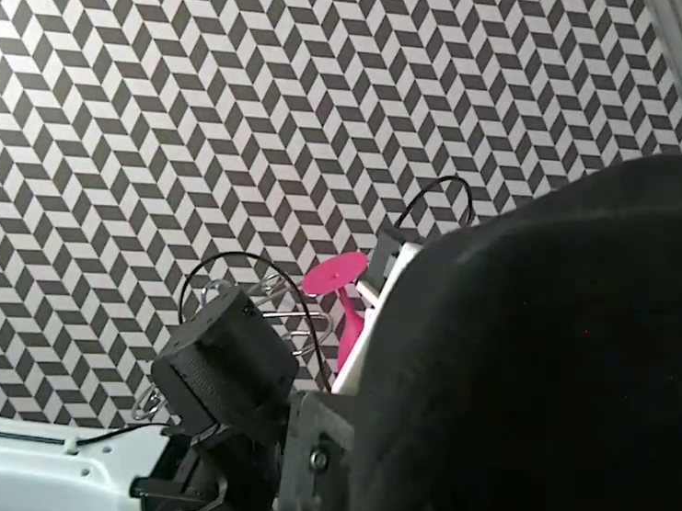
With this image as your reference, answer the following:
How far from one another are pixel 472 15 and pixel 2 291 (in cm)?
61.3

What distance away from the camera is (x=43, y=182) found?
25.81 inches

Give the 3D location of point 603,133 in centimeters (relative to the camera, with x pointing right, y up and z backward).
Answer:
(31.6, 14.4, -77.0)

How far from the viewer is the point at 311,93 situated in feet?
2.25

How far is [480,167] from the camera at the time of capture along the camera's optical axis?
2.481 feet

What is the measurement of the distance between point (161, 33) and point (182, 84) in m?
0.06

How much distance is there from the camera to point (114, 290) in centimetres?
70.9

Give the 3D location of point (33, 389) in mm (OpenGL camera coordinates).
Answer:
(-363, -143, -727)

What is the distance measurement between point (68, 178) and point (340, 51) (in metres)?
0.33

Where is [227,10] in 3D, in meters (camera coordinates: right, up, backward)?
(-0.123, 0.251, -0.639)

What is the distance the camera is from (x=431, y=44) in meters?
0.70

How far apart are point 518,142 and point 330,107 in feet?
0.77

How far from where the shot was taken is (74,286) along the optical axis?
2.288 feet

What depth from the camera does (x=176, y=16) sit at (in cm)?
62.9

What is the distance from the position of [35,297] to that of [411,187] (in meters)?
0.45

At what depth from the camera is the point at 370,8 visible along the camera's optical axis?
0.67 m

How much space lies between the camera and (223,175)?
0.69 meters
